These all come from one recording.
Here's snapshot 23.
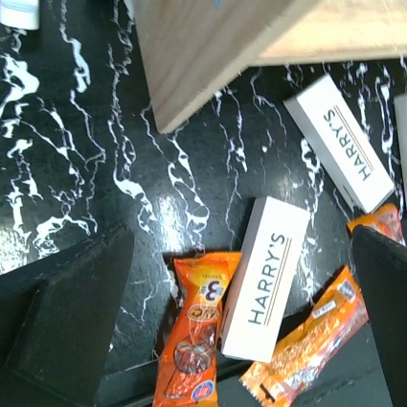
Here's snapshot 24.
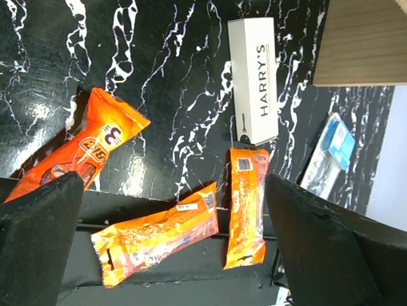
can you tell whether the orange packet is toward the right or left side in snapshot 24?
left
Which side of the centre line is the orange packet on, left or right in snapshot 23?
right
